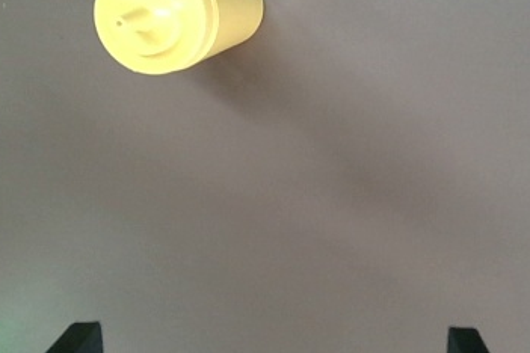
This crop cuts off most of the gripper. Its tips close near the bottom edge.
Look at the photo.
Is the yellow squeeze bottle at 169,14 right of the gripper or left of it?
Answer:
From what I can see, left.
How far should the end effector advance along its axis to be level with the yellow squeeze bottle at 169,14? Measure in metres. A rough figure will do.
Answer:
That'd be 0.15 metres.
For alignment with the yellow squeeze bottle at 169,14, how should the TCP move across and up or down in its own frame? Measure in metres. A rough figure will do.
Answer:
You'd move 0.06 metres to the left and 0.10 metres up.
